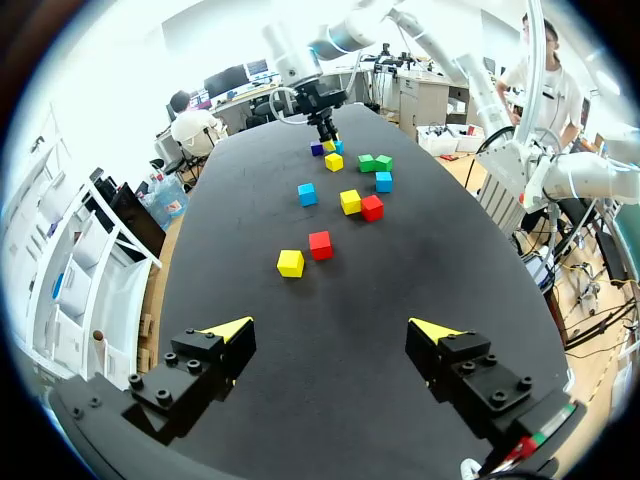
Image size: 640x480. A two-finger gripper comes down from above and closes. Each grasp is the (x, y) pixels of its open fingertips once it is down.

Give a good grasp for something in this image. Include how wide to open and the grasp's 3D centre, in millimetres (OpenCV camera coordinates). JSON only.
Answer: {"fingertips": [[305, 252], [337, 245]], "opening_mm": 52, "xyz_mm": [-13, 7, 334]}

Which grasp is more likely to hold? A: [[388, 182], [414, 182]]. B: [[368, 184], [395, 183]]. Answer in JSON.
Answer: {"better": "B", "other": "finger_hits_object"}

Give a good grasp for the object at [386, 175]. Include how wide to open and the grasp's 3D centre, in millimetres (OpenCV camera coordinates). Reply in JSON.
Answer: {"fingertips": [[370, 186], [394, 185]], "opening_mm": 51, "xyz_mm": [109, -121, 411]}

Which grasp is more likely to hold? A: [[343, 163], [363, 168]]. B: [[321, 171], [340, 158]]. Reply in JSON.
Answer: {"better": "B", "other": "finger_hits_object"}

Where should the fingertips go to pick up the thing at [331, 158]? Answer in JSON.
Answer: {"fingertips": [[320, 171], [350, 162]]}

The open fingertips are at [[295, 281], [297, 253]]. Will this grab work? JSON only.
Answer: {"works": true}

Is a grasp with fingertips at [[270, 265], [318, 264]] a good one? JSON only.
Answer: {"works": true}

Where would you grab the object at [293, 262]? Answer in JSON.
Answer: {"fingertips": [[273, 267], [313, 266]]}

